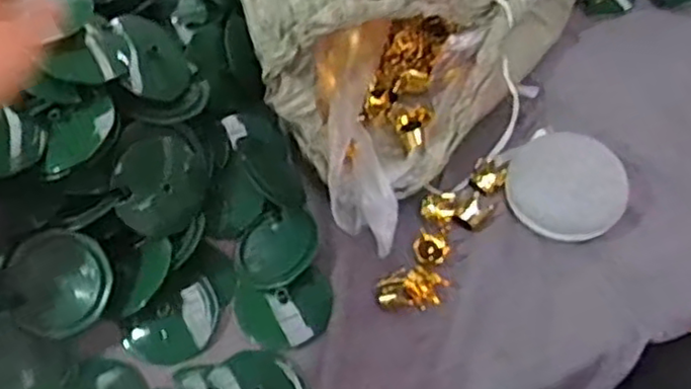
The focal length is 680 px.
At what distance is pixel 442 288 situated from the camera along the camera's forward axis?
54.5 centimetres

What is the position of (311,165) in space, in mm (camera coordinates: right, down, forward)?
(-29, -24, 572)

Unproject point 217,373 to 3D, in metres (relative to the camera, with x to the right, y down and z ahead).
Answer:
(-0.107, 0.148, 0.561)

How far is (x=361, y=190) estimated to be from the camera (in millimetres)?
547

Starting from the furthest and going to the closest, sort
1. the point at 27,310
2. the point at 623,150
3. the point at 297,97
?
the point at 623,150, the point at 297,97, the point at 27,310

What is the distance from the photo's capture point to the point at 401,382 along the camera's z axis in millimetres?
514

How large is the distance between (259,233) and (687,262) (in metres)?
0.353

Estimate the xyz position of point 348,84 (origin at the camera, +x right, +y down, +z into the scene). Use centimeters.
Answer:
(0.2, -10.4, 64.8)

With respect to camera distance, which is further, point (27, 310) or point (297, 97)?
point (297, 97)

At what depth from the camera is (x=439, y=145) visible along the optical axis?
585 mm

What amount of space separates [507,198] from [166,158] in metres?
0.299

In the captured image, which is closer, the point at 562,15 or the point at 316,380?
the point at 316,380

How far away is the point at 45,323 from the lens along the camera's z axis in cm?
49.2

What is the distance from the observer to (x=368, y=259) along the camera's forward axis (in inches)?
21.70

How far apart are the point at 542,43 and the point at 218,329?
16.40 inches

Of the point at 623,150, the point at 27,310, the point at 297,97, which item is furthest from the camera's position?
the point at 623,150

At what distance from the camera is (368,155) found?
573mm

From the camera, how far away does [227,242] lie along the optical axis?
575 millimetres

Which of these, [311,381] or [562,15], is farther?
[562,15]

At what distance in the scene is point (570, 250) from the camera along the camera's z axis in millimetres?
566

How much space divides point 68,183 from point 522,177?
37.0 cm

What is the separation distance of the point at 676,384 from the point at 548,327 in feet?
0.399

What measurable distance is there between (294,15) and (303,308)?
0.817ft
